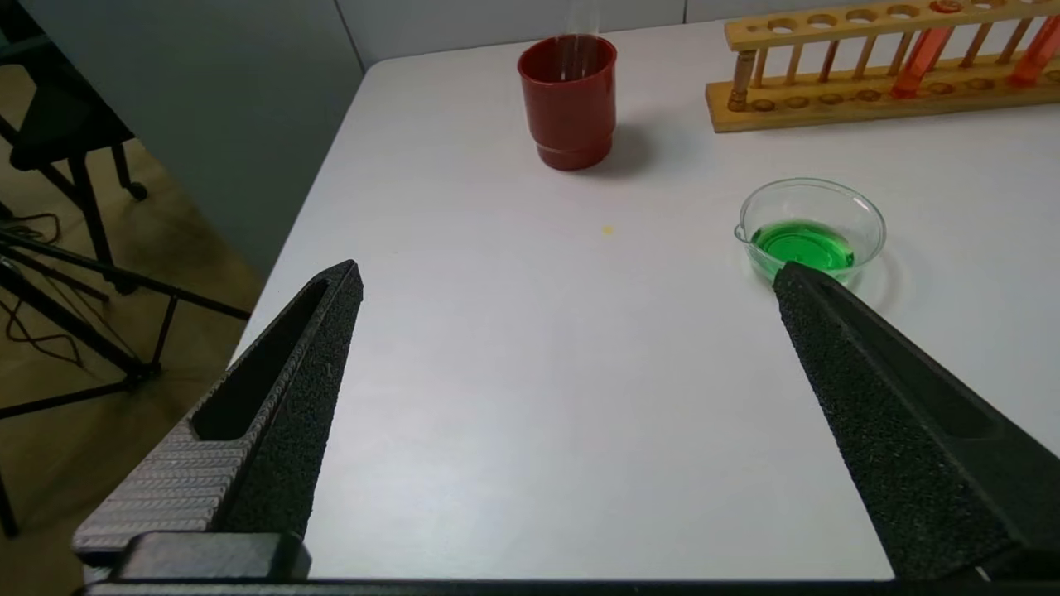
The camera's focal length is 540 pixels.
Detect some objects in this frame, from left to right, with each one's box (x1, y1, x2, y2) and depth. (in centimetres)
1. dark red cup: [518, 35, 617, 171]; 44.4 cm
2. wooden test tube rack: [706, 0, 1060, 132]; 48.9 cm
3. glass dish: [734, 178, 886, 284]; 39.5 cm
4. green liquid: [751, 220, 855, 280]; 39.0 cm
5. red test tube: [891, 0, 963, 99]; 42.4 cm

